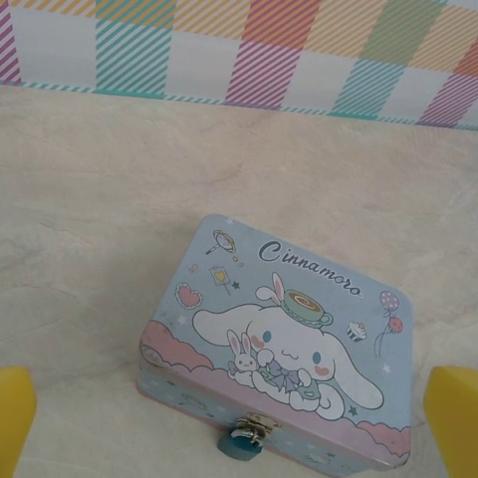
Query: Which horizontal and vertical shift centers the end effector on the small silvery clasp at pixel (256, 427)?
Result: Right: 0.7 inches, down: 5.5 inches
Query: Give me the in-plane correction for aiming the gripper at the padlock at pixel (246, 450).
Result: Right: 0.5 inches, down: 6.4 inches
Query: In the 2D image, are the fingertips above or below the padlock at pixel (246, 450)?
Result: Above
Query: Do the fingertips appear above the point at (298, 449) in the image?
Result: Yes
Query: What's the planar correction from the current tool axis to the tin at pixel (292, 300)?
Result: Right: 1.8 inches, down: 3.3 inches
